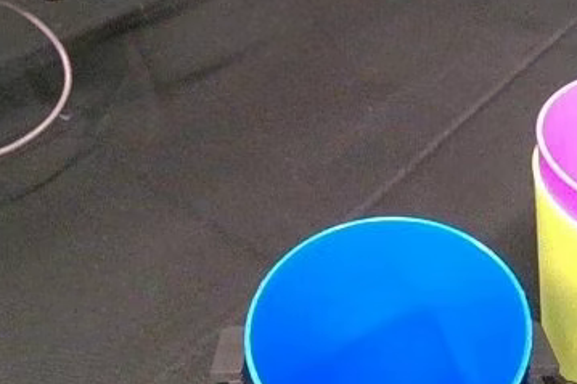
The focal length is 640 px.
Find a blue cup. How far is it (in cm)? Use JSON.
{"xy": [389, 325], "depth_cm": 18.2}
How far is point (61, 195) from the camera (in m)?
0.31
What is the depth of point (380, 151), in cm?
31.4
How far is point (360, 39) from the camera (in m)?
0.40
